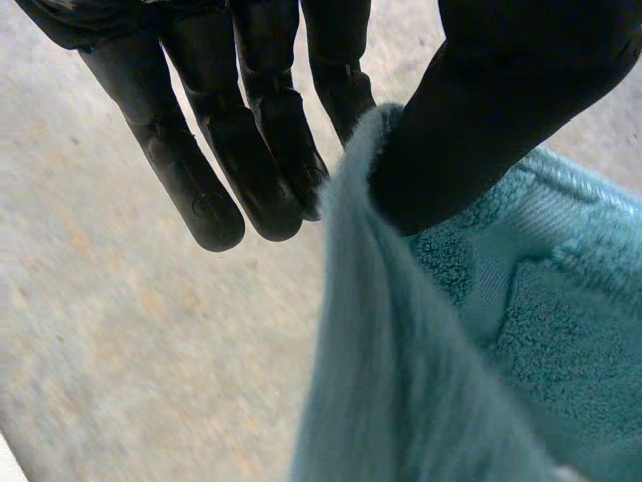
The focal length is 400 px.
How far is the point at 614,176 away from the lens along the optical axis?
766 millimetres

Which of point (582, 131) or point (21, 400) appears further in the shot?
point (582, 131)

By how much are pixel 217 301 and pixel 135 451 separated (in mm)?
250

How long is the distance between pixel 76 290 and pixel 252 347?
28.9cm

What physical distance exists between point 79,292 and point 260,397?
327 mm

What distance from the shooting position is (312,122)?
705 mm

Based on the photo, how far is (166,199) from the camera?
0.648 meters

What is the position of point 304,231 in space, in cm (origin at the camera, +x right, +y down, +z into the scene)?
(-3.0, -2.2, 67.2)

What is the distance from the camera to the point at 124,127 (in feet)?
2.161

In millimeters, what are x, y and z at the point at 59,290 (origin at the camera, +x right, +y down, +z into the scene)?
(-409, 72, 609)

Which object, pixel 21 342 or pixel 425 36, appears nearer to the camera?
pixel 21 342

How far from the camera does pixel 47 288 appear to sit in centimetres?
60.7

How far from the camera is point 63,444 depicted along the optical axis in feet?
1.894

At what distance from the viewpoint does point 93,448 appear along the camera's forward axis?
1.907ft

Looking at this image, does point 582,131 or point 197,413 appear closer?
point 197,413

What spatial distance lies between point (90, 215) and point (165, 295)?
17.8 cm

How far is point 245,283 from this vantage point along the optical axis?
2.119ft

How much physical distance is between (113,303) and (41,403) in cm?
17.3

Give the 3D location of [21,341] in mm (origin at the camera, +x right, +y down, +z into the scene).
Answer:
(-455, 148, 591)

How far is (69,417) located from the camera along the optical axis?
58.4 centimetres

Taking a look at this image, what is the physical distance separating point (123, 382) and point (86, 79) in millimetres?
505
